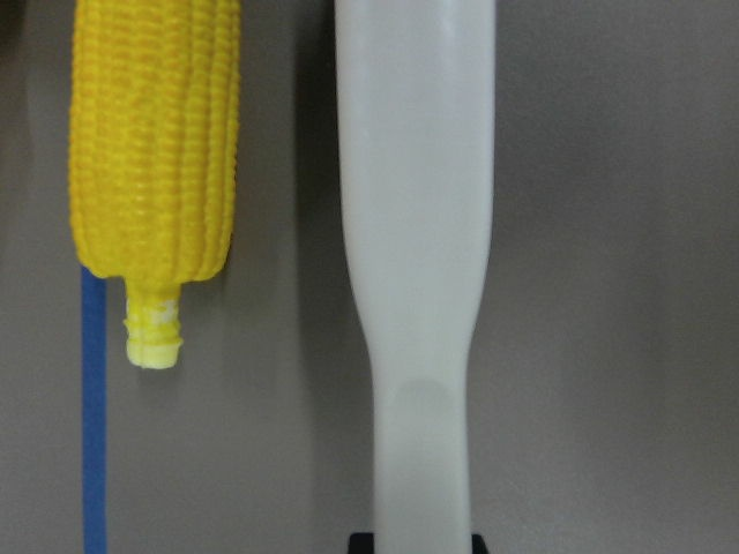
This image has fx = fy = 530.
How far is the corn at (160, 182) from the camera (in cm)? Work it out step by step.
Real span ≈ 5.2 cm
Opposite edges: (70, 180), (233, 185)
Span in pixels = √((233 - 70)² + (185 - 180)²) = 163 px
Depth = focal length × real span / span in pixels = 530 × 5.2 / 163 = 16.9 cm
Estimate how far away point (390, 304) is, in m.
0.118
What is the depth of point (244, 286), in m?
0.205
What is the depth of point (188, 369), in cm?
21.0
